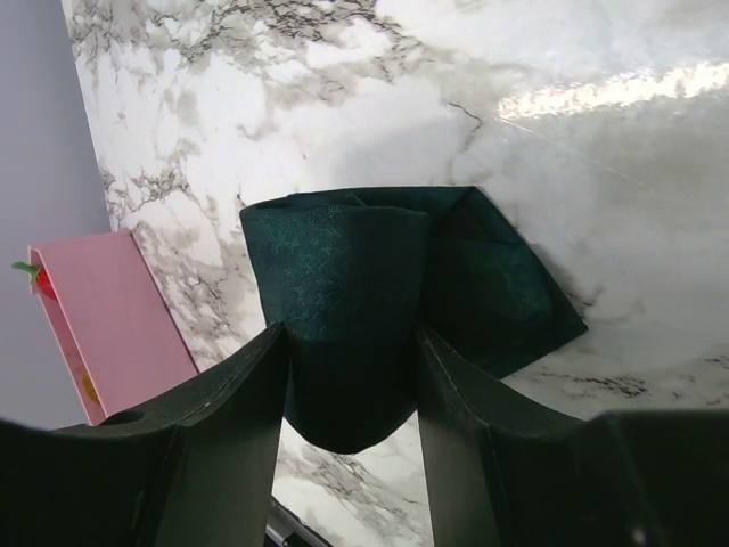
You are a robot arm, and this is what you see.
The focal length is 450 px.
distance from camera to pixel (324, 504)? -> Approximately 0.279 m.
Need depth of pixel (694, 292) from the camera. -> Approximately 0.116 m.
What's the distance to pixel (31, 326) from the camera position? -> Approximately 0.434 m.
